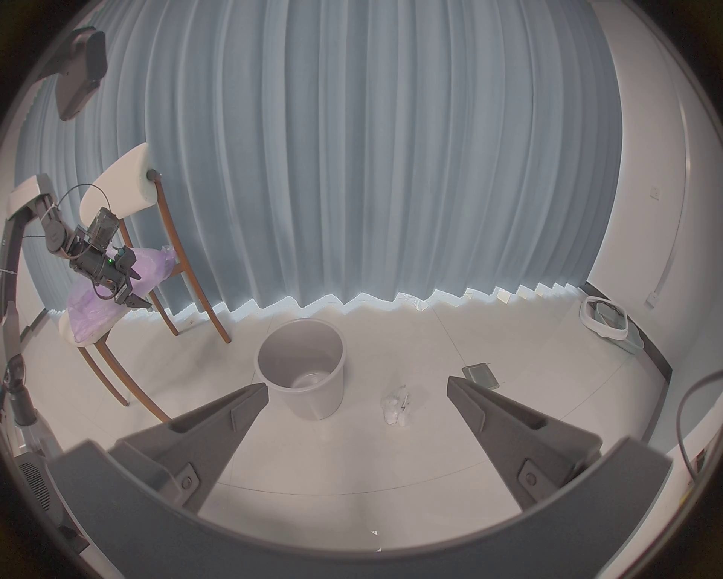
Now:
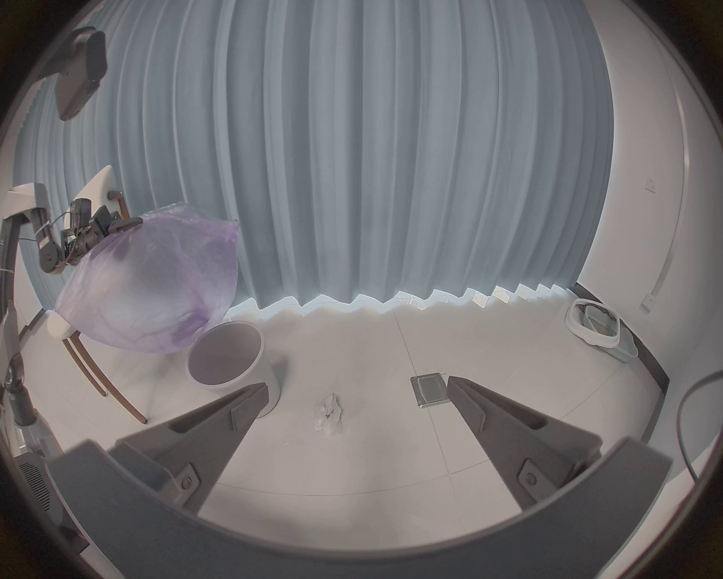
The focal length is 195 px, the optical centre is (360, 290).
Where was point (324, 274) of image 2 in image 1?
[366, 272]
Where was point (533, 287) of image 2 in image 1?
[550, 286]
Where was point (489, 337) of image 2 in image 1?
[519, 331]
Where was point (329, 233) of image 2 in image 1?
[377, 231]
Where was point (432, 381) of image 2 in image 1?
[481, 370]
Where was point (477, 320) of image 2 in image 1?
[507, 316]
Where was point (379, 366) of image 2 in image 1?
[431, 359]
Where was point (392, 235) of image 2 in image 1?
[437, 236]
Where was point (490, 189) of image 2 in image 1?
[522, 197]
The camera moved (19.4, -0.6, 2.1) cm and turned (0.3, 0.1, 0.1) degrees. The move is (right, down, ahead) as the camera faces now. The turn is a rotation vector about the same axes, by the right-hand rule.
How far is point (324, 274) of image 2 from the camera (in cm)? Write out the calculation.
Match in image 1: (366, 272)
Lens distortion: small
Without the rotation = (366, 272) rotated by (-0.3, -0.1, -0.1) degrees = (366, 273)
Shift in x = 366 - 324 = 42 px
Pixels from centre = 366 - 360 = 6 px
Depth = (focal length * move right - pixels from centre * move ahead) / shift = (195 * 19.4 - 6 * 2.1) / 42 = (3783 - 12.6) / 42 = 3770.4 / 42 = 89.8 cm
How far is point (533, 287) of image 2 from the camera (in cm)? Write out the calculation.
Match in image 1: (550, 286)
Lens distortion: too large to triangulate
Depth by eye ≈ 93.8 cm
